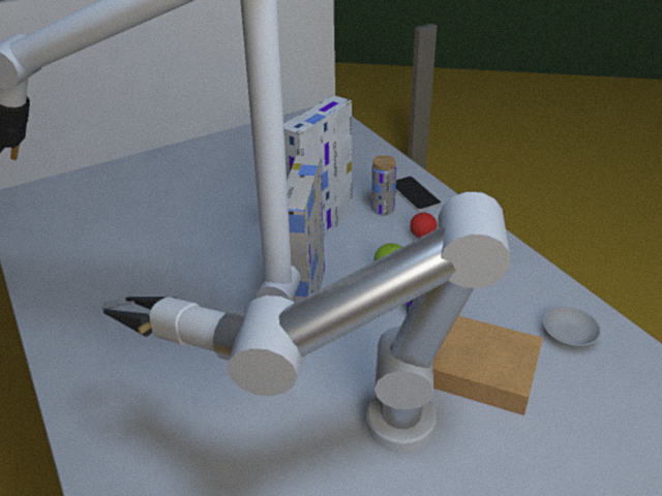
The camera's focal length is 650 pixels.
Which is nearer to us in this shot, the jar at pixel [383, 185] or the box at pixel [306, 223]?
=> box
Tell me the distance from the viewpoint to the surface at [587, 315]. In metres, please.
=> 1.34
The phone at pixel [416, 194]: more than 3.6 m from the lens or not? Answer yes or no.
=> no
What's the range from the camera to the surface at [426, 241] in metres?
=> 0.88
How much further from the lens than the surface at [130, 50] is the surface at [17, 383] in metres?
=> 0.59
